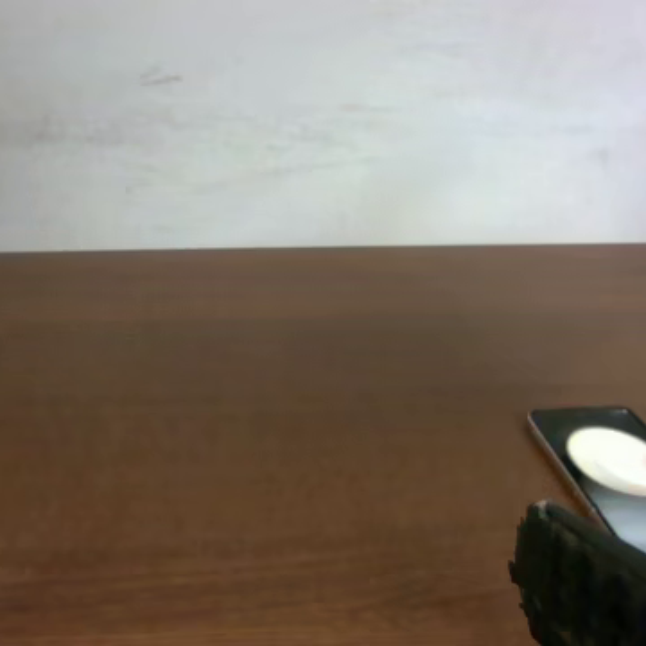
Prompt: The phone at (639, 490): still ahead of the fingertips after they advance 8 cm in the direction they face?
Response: Yes.

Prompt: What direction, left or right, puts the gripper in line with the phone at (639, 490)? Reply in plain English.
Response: The lateral correction needed for the phone at (639, 490) is to the right.

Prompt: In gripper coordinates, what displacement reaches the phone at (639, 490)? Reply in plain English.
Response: The hand-frame displacement from the fingertips to the phone at (639, 490) is 21.6 cm to the right, 15.5 cm down and 18.0 cm forward.

